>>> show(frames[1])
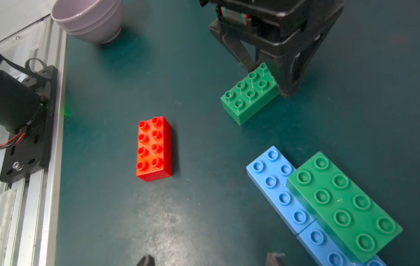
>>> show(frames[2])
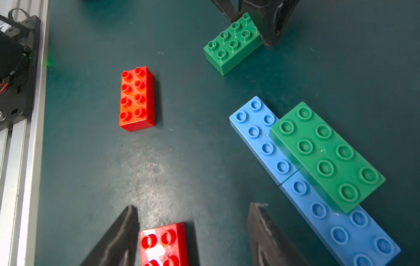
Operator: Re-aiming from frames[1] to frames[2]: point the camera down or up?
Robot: Down.
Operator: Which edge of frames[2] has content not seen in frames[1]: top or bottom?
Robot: Bottom.
